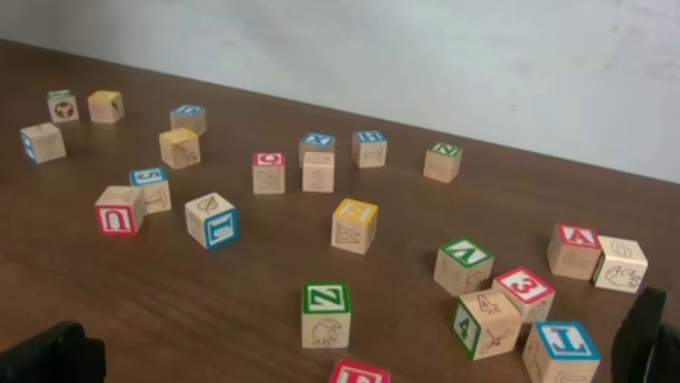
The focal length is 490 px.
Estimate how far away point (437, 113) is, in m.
0.64
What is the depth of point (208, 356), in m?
0.31
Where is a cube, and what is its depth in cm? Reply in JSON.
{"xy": [562, 357], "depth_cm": 28.3}
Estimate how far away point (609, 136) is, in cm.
55.9
